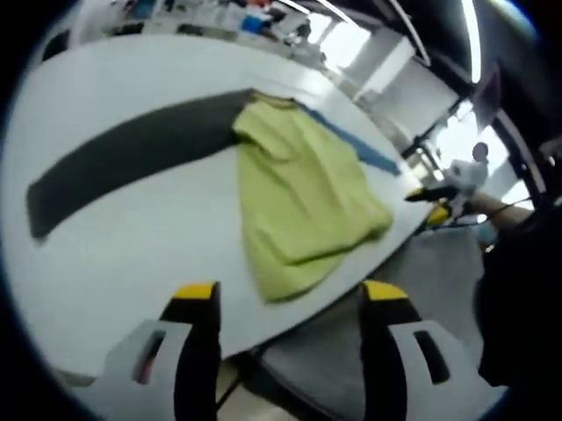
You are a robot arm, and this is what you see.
Question: Can you tell how far the shirt at (303, 203) is from the camera in centimeters? Leave out the unit.
Answer: 24.0

Question: Can you tell how far pixel (347, 78) is from the camera in centimeters? Leave out the unit.
Answer: 297.3

Question: Can you tell how far the white table at (132, 254) is from the camera in centimeters? Leave out the unit.
Answer: 11.3

Question: Can you tell how far the dark grey strip at (132, 158) is from the camera in centimeters? Leave out the unit.
Answer: 15.3

Question: Can you tell how far pixel (267, 287) is from the camera in centimeters? Leave out the unit.
Answer: 15.6

Question: Can you tell how far pixel (210, 84) is from the camera in centimeters? Leave out the unit.
Answer: 31.7

Question: Pixel (194, 189) is how far from the camera in centimeters? Leave out the unit.
Answer: 18.0

